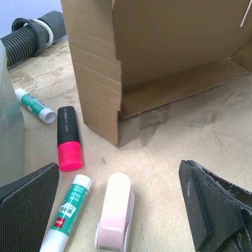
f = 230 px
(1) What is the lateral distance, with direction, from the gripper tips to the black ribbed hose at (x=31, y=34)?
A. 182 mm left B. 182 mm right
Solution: A
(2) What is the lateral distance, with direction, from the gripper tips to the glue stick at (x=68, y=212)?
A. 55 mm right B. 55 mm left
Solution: B
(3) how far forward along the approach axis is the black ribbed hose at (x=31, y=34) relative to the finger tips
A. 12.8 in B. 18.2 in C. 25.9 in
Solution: A
